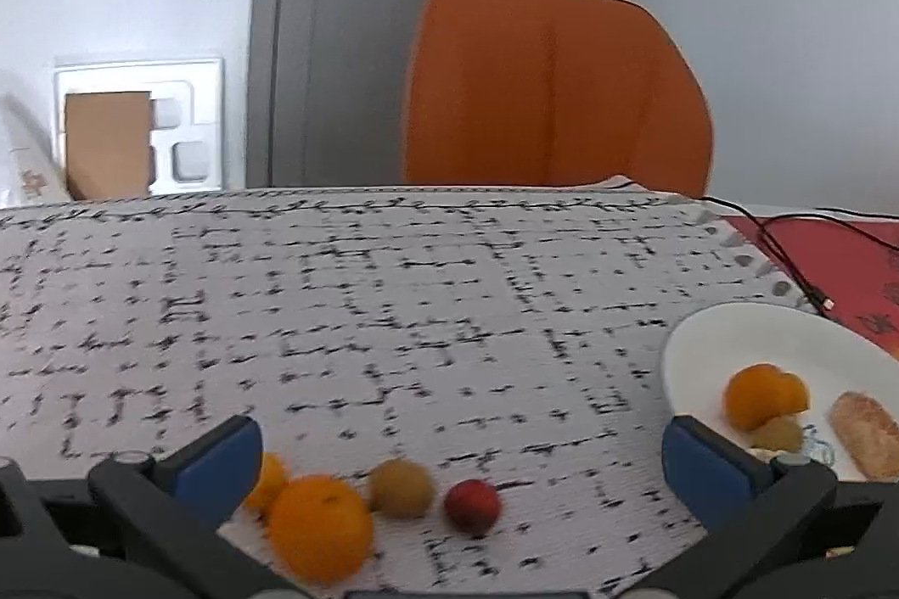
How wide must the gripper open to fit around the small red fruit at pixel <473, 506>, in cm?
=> It measures about 2.5 centimeters.
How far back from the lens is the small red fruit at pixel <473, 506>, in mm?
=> The small red fruit at pixel <473, 506> sits about 245 millimeters away.
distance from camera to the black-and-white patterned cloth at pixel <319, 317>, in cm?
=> Looks like 35.6 centimeters.
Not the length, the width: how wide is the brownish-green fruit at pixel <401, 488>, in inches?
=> Best guess: 1.1 inches.
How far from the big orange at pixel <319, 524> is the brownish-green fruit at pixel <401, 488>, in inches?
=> 1.8 inches or so.
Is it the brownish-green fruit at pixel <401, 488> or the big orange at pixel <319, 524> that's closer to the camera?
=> The big orange.
